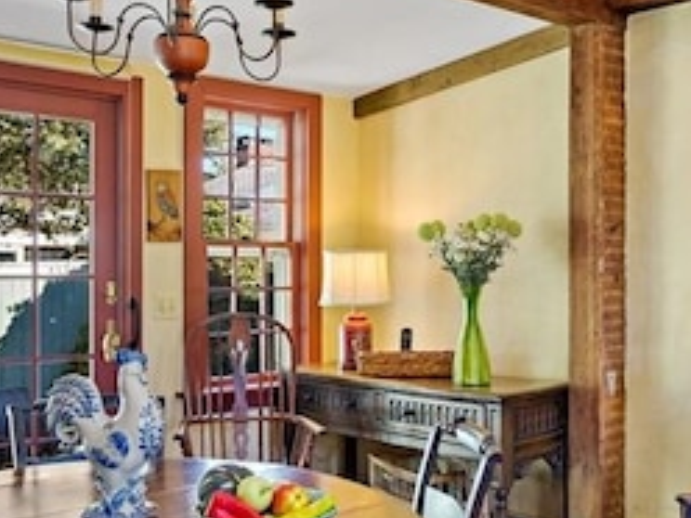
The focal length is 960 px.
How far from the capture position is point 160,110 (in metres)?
4.42

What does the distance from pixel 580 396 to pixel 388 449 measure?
3.87 ft

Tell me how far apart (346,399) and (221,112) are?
5.03 feet

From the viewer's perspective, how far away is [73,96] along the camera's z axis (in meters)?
4.24

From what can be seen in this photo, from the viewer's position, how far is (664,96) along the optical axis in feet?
12.4

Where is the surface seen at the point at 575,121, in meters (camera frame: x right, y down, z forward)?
(0.95, -0.57, 3.86)

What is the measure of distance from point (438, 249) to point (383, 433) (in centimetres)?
84

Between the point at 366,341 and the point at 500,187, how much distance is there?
0.96m

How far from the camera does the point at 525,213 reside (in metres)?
4.27

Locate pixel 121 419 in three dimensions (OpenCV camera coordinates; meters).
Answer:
(-0.50, 0.36, 2.23)

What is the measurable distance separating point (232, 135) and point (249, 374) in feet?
3.86

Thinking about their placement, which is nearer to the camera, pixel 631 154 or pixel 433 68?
pixel 631 154

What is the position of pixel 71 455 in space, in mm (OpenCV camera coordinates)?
(-995, 722, 3627)

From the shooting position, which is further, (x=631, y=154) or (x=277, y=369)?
(x=277, y=369)

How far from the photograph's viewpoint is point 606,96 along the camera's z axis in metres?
3.79

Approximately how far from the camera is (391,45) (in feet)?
14.1

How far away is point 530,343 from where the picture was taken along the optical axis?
4.24 meters

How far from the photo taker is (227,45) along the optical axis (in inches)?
168

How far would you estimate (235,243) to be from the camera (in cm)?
475

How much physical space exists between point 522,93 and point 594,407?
145 cm
